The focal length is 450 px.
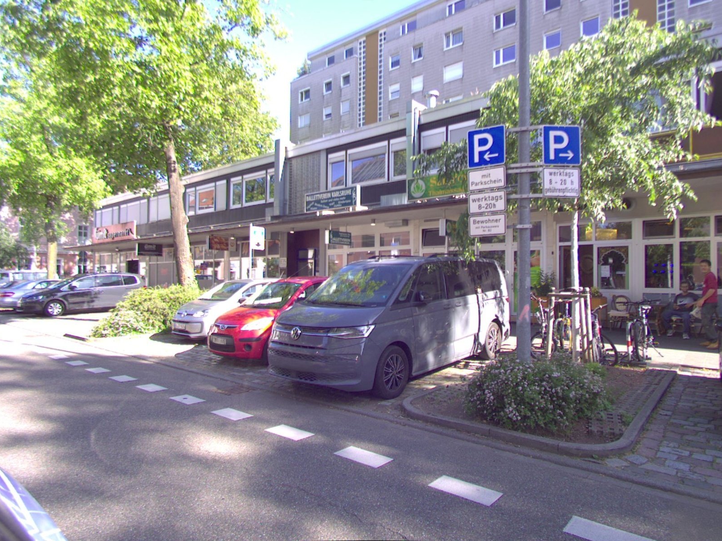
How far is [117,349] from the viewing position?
10067 millimetres

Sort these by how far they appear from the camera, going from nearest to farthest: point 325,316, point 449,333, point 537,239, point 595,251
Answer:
point 325,316
point 449,333
point 595,251
point 537,239

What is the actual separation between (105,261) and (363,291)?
33.9 meters

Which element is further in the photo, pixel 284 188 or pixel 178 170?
pixel 284 188

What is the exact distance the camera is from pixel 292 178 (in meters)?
20.7

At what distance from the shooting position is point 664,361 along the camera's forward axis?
24.8 feet

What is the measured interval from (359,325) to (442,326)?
66.8 inches

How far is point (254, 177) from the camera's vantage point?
22655mm

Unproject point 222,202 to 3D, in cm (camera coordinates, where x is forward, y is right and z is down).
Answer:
(2443, -743, -357)

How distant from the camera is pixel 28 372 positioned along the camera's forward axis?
24.7 feet

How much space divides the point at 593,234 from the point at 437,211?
4515 mm

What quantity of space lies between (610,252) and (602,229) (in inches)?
67.5

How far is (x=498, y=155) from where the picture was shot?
15.7 ft

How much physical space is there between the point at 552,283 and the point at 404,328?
8.05 m

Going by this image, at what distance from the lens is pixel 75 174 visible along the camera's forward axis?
21116 mm

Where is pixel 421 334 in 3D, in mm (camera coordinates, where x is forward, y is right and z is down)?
(6151, 829, 850)

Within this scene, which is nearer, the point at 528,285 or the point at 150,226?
the point at 528,285

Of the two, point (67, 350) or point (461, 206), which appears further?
point (461, 206)

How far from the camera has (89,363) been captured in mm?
8565

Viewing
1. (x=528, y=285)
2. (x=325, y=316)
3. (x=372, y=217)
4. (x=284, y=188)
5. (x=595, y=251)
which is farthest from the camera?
(x=284, y=188)

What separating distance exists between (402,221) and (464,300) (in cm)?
934

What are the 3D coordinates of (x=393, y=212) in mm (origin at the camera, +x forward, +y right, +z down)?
(14389, 1062, -1806)

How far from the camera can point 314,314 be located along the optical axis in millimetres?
5873
